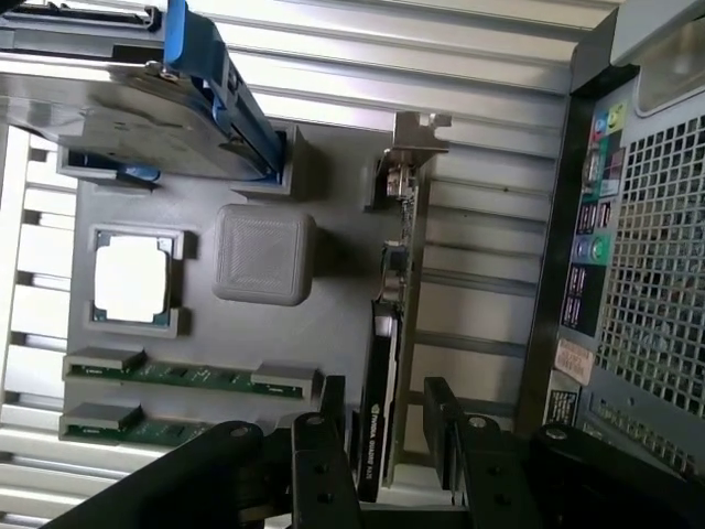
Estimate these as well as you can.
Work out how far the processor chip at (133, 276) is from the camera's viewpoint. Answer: 0.254 metres.
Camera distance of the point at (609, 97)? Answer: 0.234 metres.
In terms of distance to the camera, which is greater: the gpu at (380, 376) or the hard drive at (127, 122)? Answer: The gpu.
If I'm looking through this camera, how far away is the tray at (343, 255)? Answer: 0.266 metres.
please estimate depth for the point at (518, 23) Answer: 0.266 metres.
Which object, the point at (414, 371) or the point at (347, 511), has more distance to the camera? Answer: The point at (414, 371).
